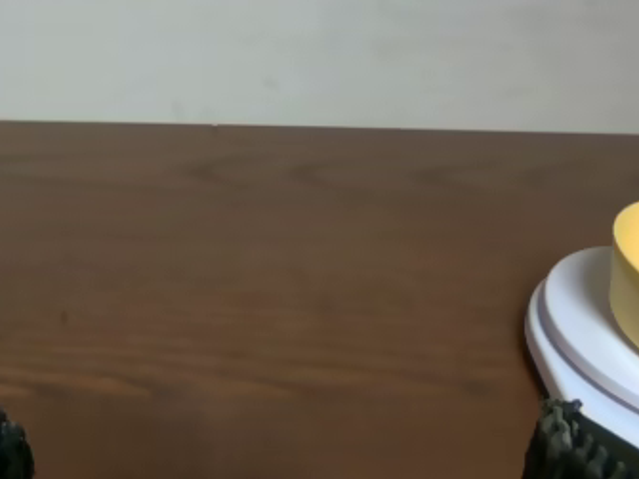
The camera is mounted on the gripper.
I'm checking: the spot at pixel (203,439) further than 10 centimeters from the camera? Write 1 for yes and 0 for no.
1
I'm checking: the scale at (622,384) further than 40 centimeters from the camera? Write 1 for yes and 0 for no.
0
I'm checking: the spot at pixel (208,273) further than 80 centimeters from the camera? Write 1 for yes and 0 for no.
0
